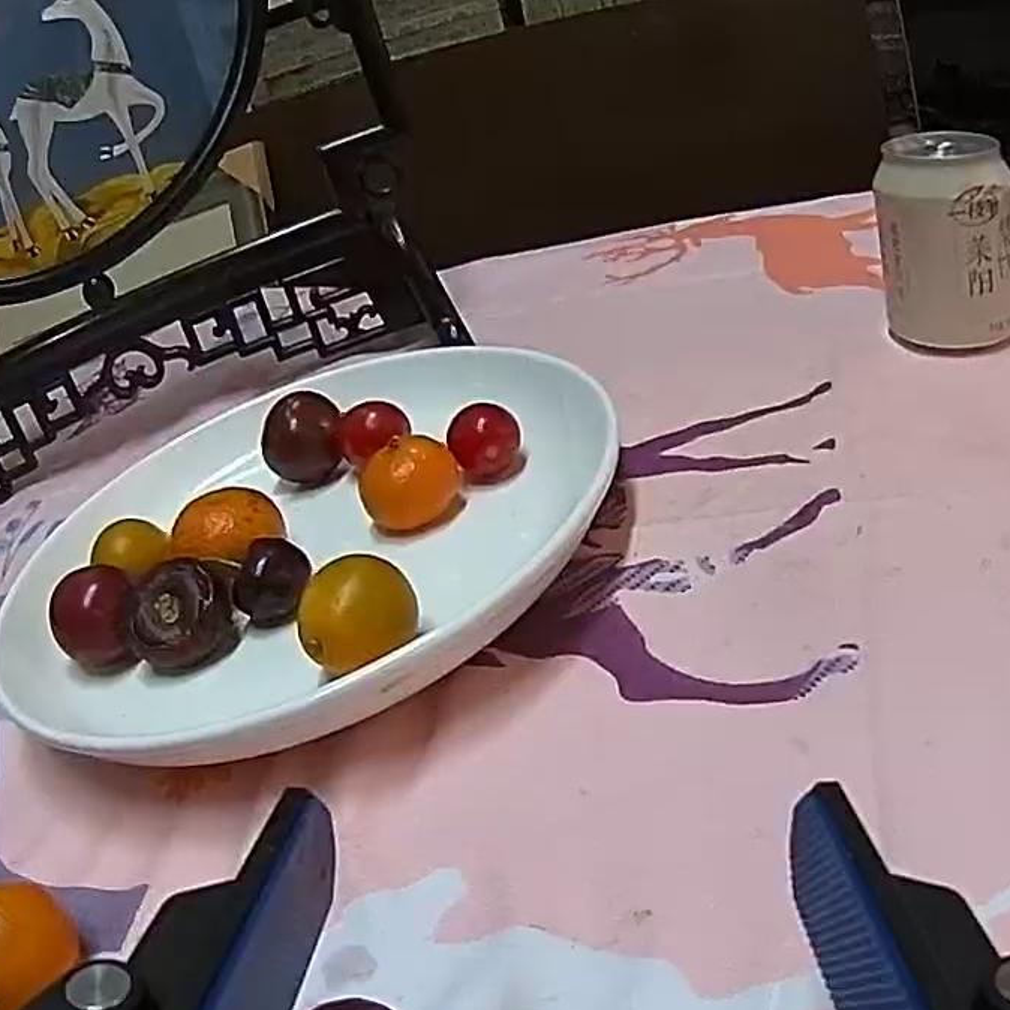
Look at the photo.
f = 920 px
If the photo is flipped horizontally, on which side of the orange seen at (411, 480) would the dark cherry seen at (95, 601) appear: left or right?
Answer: right
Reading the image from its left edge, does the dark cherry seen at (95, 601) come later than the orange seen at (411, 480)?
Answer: no
